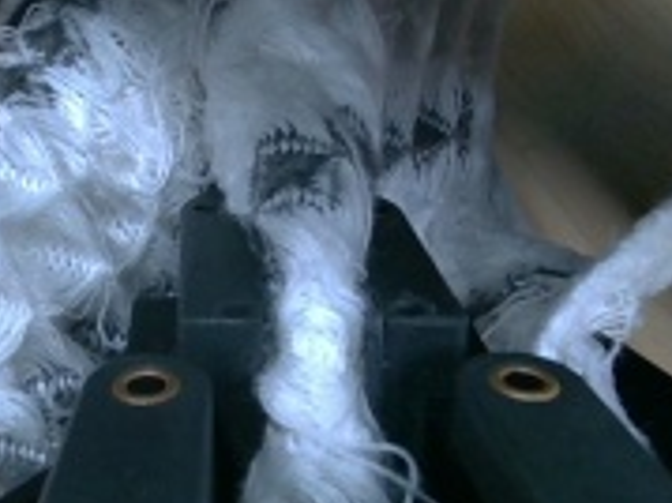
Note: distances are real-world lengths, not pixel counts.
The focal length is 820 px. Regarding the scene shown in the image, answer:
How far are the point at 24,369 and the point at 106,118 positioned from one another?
29 millimetres

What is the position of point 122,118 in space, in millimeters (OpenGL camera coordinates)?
(-24, 15, -88)

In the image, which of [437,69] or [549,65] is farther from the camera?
[549,65]

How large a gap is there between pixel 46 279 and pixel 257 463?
0.031 m

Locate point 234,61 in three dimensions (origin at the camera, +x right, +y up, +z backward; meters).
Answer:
(-0.011, 0.020, -0.086)

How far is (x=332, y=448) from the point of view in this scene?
73 mm

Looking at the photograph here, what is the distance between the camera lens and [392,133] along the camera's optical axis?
104 mm

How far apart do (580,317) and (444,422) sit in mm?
26

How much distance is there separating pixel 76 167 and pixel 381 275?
0.113ft

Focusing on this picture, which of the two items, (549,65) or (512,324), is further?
(549,65)

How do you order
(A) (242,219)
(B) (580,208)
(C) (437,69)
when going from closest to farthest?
(A) (242,219), (C) (437,69), (B) (580,208)

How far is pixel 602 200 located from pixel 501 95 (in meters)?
0.028

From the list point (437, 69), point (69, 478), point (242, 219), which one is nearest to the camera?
point (69, 478)

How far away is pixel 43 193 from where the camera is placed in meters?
0.084

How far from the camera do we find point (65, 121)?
8.5 centimetres

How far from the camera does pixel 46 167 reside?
84mm

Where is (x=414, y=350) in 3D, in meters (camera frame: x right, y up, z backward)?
(0.007, -0.009, -0.077)

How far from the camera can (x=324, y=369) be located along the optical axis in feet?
0.247

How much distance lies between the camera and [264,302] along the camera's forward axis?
7.8 cm

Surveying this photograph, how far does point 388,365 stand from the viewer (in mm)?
77

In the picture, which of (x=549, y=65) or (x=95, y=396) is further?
(x=549, y=65)

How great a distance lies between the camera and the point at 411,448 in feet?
0.257
